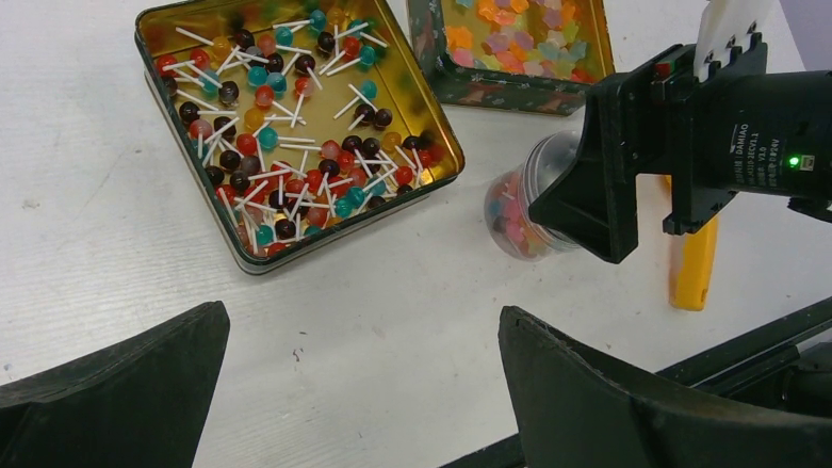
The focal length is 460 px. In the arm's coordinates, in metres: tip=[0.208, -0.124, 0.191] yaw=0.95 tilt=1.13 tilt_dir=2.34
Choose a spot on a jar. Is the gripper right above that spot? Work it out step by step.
Jar: pixel (528, 240)
Spot straight below the gripper: (278, 339)
Offset right in the picture ≈ 0.187 m
Offset up in the picture ≈ 0.080 m
Picture right, in the arm's axes = (cos(yaw), sin(yaw)) = (cos(0.95), sin(0.95)) = (0.582, 0.813)
Picture up, in the arm's axes = (-sin(yaw), cos(yaw)) = (-0.813, 0.582)
Move = offset right · picture right + offset up · picture up = 0.187 · (0.582, 0.813) + 0.080 · (-0.813, 0.582) = (0.044, 0.199) m
New position = tip + move = (0.208, -0.124) + (0.044, 0.199) = (0.252, 0.075) m
Length of the move = √(0.044² + 0.199²) = 0.204 m
Lined up (within 0.02 m)? 0.204 ≥ 0.02, so no
